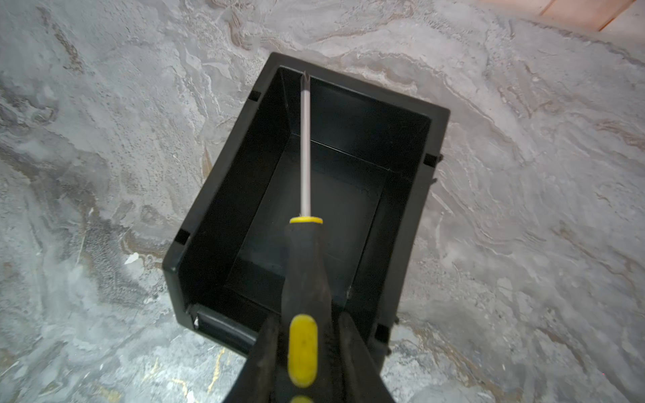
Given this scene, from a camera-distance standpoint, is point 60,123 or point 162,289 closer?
point 162,289

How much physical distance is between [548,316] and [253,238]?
247mm

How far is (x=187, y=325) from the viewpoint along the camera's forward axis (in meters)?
0.153

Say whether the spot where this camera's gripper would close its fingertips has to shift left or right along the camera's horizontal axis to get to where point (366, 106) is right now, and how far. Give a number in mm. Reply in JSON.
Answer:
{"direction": "right", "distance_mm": 37}

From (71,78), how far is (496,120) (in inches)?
18.10

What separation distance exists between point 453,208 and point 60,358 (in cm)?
35.4

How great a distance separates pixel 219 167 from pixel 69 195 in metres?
0.202

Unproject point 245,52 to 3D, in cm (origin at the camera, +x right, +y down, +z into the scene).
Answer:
(-7.5, -15.5, 25.6)

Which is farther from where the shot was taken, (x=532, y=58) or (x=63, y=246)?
(x=532, y=58)

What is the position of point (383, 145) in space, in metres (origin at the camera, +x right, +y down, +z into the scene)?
(0.058, -0.041, 0.183)

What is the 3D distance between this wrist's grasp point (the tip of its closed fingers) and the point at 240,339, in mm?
77

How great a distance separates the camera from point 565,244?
0.191 metres

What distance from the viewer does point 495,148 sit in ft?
0.705

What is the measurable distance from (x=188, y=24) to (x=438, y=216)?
1.117 ft

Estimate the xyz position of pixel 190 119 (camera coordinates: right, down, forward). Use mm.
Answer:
(-128, -78, 237)

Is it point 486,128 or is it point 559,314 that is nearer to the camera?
point 559,314

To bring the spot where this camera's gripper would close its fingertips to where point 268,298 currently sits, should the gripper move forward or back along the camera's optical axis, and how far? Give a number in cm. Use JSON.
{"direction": "forward", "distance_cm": 9.3}

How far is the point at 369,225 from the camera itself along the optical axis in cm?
20.0

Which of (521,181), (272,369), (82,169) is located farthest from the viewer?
(82,169)

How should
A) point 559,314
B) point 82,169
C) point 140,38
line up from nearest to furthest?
1. point 559,314
2. point 82,169
3. point 140,38

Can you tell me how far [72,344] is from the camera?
18.8 centimetres

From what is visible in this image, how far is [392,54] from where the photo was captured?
0.248 meters

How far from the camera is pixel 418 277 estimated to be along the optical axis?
7.46 inches

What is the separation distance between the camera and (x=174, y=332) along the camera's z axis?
18.8 centimetres

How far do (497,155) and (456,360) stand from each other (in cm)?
17.1

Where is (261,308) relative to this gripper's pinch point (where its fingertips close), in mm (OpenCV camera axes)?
(-42, 32, 87)

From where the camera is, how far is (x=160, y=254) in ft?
0.670
